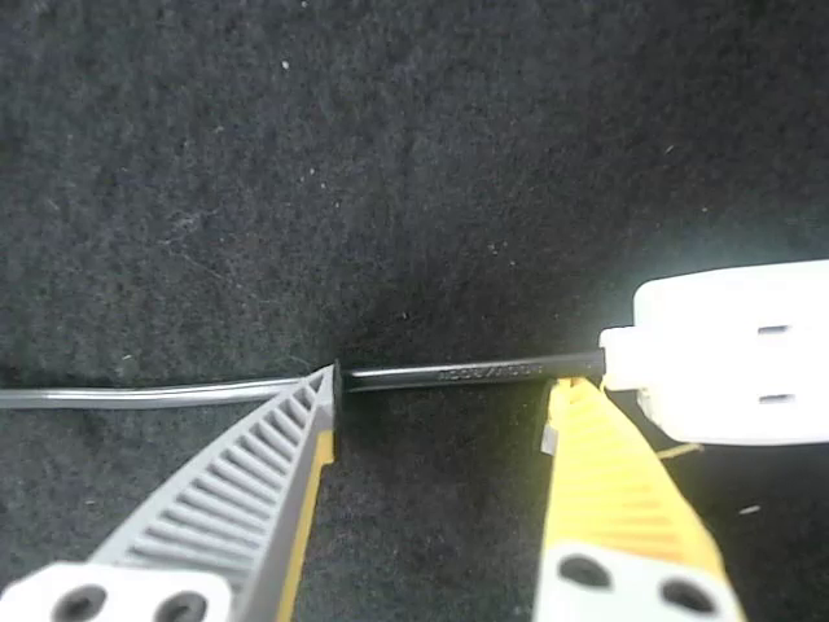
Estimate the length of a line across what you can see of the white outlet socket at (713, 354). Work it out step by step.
Physical size ≈ 2.9 cm
Edge pixels: (713, 271), (713, 443)
Apparent size = 443 - 271 = 172 px
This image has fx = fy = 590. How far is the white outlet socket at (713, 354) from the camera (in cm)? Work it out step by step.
Depth = focal length * physical size / apparent size = 590 * 2.9 / 172 = 9.9 cm
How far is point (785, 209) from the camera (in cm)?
11.2
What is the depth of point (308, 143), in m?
0.116
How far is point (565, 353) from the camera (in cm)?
11.9
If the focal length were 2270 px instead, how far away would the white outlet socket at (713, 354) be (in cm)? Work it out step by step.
Depth = focal length * physical size / apparent size = 2270 * 2.9 / 172 = 38.3 cm
